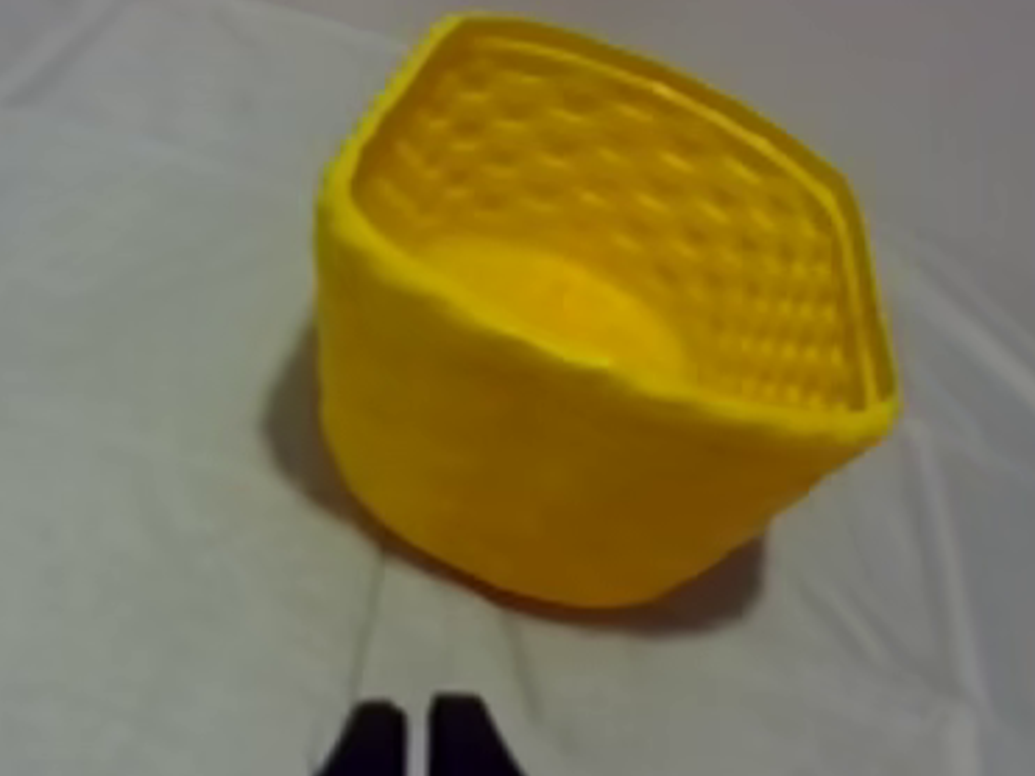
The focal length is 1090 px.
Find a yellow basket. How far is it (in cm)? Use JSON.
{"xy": [609, 375], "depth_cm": 26.2}
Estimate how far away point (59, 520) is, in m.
0.313
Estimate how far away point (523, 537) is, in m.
0.316
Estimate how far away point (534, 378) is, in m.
0.269
